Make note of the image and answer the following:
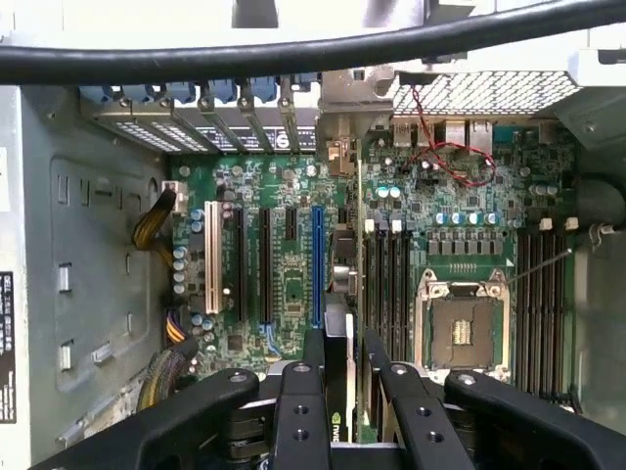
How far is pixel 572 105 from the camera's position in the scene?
0.234 metres

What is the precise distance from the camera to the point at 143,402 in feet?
0.731

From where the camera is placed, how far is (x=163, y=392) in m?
0.226

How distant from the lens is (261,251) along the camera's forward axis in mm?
301

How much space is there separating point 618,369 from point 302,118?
0.899 feet

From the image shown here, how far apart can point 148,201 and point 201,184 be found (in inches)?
1.69

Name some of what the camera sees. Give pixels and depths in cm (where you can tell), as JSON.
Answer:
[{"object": "thick black cable", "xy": [293, 54]}, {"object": "open CPU socket", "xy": [461, 330], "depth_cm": 30.6}]

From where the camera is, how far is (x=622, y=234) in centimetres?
26.4

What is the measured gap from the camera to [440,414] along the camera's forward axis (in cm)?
8.4

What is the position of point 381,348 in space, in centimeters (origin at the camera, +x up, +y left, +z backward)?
(-3.7, -2.4, -13.3)

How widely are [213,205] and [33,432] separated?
174 millimetres

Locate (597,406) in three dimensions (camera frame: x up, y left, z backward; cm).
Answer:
(-12.5, -21.2, -28.3)

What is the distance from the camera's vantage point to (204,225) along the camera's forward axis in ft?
0.961

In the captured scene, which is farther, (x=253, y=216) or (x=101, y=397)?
(x=253, y=216)

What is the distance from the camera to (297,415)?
84 mm

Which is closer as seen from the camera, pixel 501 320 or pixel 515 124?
pixel 515 124

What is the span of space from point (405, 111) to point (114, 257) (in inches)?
8.20

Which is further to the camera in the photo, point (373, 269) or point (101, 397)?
point (373, 269)
